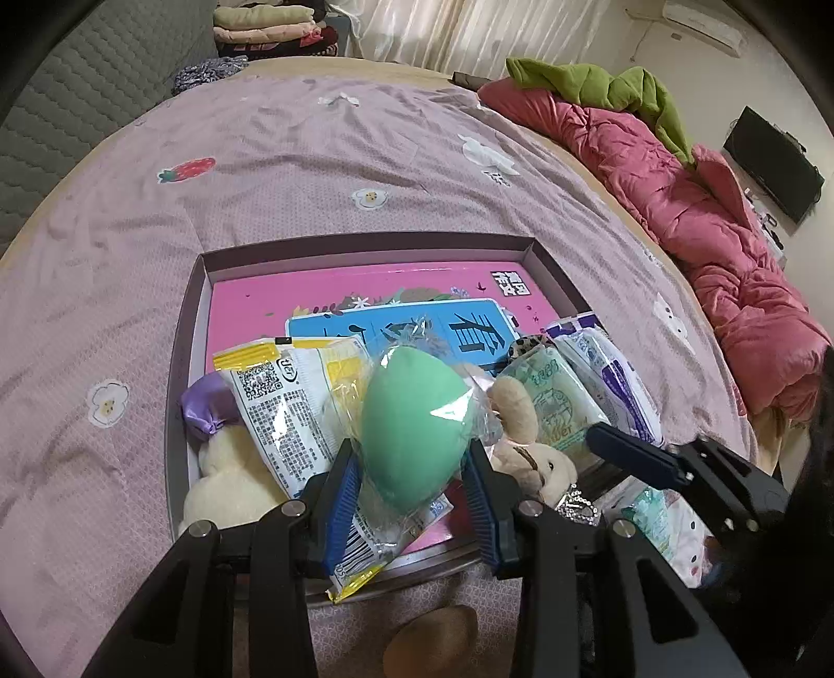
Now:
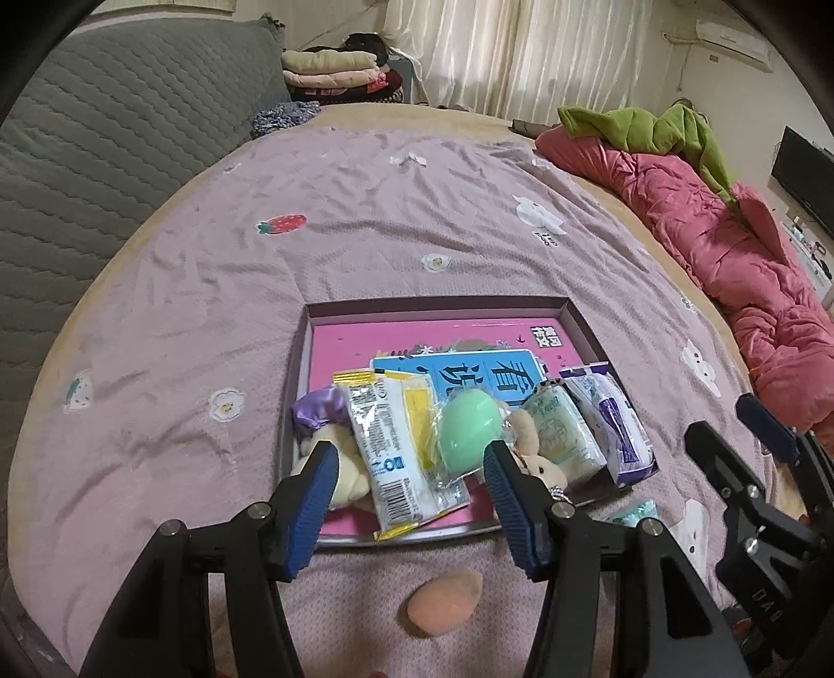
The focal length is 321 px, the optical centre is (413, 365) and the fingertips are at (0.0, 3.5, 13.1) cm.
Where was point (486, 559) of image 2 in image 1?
[475, 585]
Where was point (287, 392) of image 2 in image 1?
[171, 380]
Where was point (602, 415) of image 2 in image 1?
[606, 384]
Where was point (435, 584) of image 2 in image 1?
[420, 625]
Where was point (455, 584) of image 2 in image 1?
[445, 623]
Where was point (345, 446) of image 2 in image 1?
[252, 462]
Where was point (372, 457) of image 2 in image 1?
[292, 483]
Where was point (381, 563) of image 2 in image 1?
[352, 612]
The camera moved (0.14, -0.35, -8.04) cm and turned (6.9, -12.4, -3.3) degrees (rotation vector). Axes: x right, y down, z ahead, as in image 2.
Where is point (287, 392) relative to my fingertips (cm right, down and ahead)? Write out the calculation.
In image 1: (171, 380)
Lens distortion: too large to triangulate
Depth by eye ≈ 24.3 cm
Right of the camera ≈ -10.1 cm
Down from the camera ≈ 2.2 cm
From the fingertips = (right, down, depth) - fingertips = (-10.1, 2.2, 24.3) - (0.0, 3.5, 13.1) = (-10.1, -1.3, 11.2) cm
Between the fingers? no
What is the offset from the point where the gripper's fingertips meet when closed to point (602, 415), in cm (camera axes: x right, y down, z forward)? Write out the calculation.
In image 1: (606, 384)
Lens distortion: large, but it has little effect on this depth
Corrected for the turn = (606, 384) rotated by (-6.9, 12.4, 3.3) degrees = (719, 446)
Shift in x = 719 - 602 = 117 px
Pixels from centre = 719 - 413 = 306 px
Depth = (focal length × move right - pixels from centre × move ahead) / shift = (321 × 0.14 - 306 × (-8.04)) / 117 = (44.94 - (-2460.24)) / 117 = 2505.18 / 117 = 21.4 cm
Right of the camera ≈ 14.5 cm
Down from the camera ≈ 3.9 cm
From the fingertips = (right, down, depth) - fingertips = (14.5, 3.9, 21.4) - (0.0, 3.5, 13.1) = (14.5, 0.4, 8.3) cm
Between the fingers? no
